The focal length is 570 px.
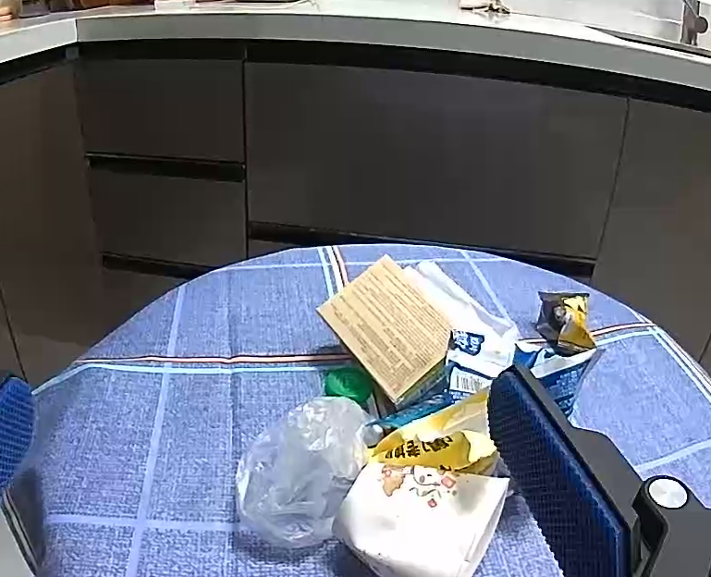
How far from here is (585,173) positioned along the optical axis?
0.942 metres

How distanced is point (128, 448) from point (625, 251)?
3.107ft

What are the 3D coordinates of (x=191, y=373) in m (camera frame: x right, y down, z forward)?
(-0.133, 0.072, 0.452)

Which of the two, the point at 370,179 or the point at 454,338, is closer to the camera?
the point at 454,338

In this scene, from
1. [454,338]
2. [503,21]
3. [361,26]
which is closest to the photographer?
[454,338]

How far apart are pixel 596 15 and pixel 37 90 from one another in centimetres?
136.7

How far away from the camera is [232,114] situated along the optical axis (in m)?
0.974

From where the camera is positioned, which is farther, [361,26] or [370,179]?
[370,179]

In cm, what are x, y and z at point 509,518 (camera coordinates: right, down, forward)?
(10.6, 15.4, 34.9)

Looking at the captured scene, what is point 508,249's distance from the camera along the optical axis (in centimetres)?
104.0

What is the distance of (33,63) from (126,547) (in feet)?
2.943

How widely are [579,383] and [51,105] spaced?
98.7 centimetres

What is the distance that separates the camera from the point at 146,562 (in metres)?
0.294

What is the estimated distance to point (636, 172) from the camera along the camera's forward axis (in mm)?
927

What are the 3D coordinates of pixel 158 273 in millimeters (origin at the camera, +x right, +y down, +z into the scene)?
(-424, -29, 1179)

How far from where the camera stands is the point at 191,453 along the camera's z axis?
0.377 meters

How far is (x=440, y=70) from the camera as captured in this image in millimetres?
892

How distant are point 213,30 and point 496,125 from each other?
0.519 m

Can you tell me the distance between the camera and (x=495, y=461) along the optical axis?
0.336 metres

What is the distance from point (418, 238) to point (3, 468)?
0.987 meters

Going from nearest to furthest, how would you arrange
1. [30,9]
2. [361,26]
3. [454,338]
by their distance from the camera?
1. [454,338]
2. [361,26]
3. [30,9]

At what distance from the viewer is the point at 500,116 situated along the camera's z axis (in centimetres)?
91.5

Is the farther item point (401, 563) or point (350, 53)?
point (350, 53)
